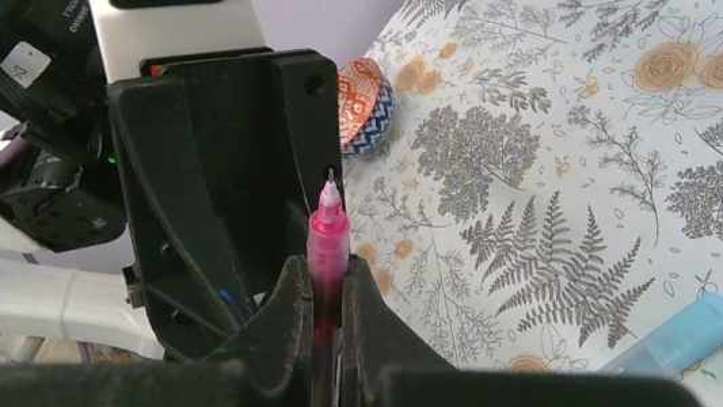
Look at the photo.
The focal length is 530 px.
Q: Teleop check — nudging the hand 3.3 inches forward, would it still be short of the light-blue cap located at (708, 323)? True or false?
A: False.
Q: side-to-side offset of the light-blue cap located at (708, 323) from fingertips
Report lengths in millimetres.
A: For the light-blue cap located at (708, 323): 191 millimetres to the right.
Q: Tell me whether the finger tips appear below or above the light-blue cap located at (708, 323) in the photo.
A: In the photo, the finger tips are above the light-blue cap located at (708, 323).
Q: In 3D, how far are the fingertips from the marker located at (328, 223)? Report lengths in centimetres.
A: Around 3.2 centimetres, I'd say.
